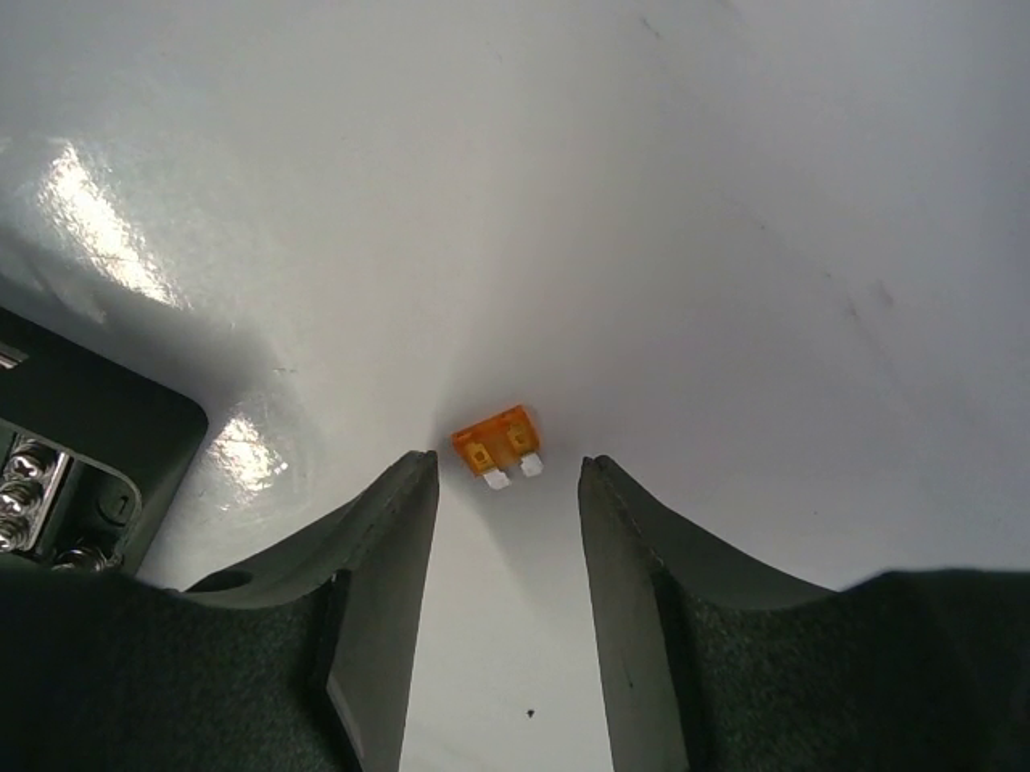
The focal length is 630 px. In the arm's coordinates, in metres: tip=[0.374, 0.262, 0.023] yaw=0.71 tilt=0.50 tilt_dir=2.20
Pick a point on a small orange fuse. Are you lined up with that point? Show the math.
Small orange fuse: at (502, 441)
Where the gripper would land: (495, 458)
Error right in the image ≈ 0.002 m
Error up in the image ≈ 0.004 m
Image right, in the arm's axes = (cos(yaw), sin(yaw)) = (cos(0.71), sin(0.71)) = (0.758, 0.652)
Image up, in the arm's axes = (-sin(yaw), cos(yaw)) = (-0.652, 0.758)
Move = error right × image right + error up × image up = 0.002 × (0.758, 0.652) + 0.004 × (-0.652, 0.758) = (-0.001, 0.004) m
Target = tip + move = (0.374, 0.262) + (-0.001, 0.004) = (0.373, 0.266) m
Distance to move = √((-0.001)² + 0.004²) = 0.004 m
Lined up (within 0.02 m)? 0.004 < 0.02, so yes
